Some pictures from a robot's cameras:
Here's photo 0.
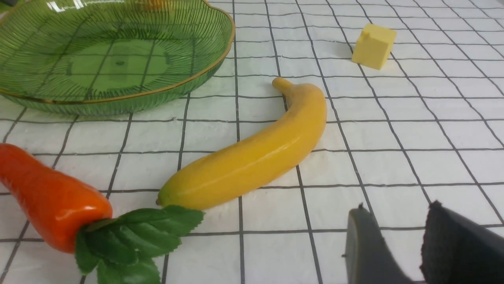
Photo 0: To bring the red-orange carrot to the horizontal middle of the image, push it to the right.
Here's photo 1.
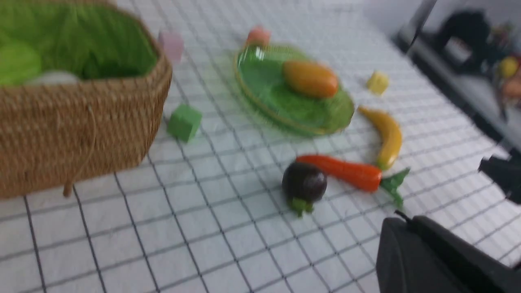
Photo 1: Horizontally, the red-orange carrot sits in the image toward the right.
